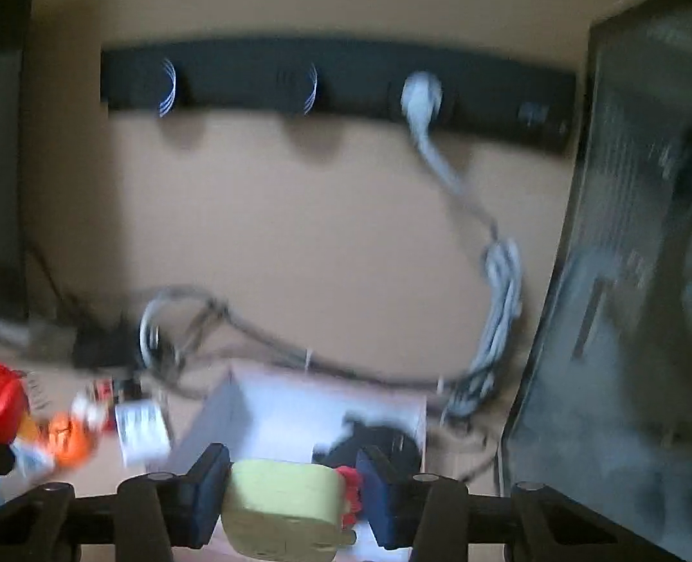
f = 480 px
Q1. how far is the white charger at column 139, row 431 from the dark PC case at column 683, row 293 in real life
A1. That's roughly 44.6 cm.

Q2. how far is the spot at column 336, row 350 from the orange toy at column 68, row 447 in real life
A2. That's roughly 29.5 cm.

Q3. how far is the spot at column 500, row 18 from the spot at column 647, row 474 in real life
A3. That's roughly 38.1 cm.

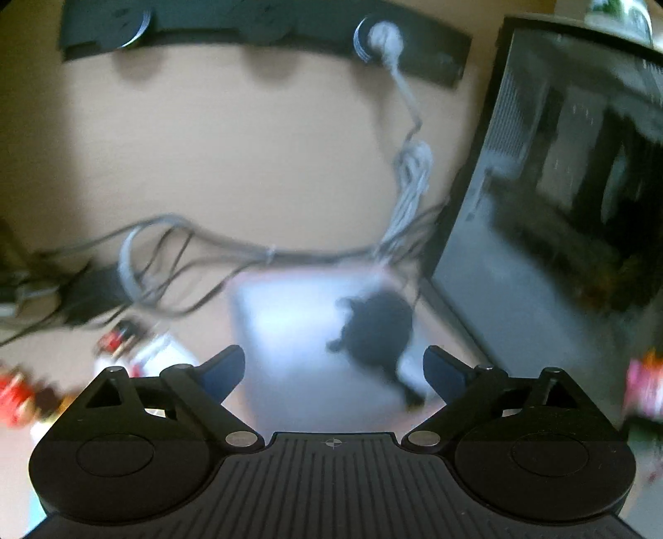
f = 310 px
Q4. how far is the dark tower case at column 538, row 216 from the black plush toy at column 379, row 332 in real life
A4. That's roughly 20.8 cm.

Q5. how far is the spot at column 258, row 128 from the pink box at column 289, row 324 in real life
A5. That's roughly 22.4 cm.

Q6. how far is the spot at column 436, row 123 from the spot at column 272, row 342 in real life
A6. That's roughly 34.5 cm.

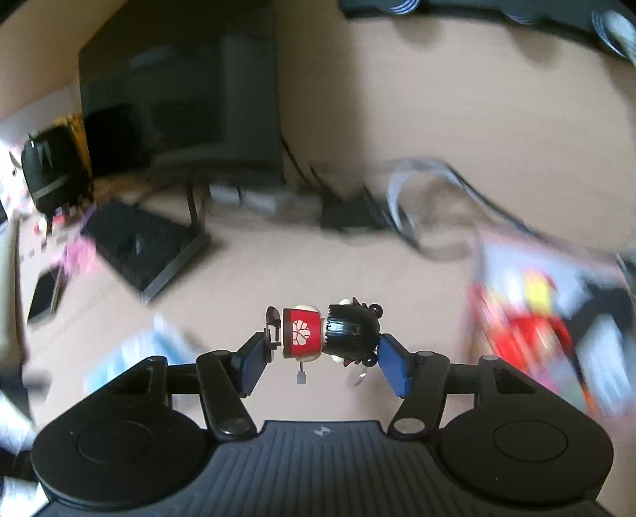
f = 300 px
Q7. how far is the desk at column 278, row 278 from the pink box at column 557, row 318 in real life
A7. That's roughly 28.8 cm.

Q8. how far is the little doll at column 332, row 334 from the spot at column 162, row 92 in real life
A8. That's roughly 47.5 cm.

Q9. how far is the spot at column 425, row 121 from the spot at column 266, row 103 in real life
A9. That's roughly 19.6 cm.

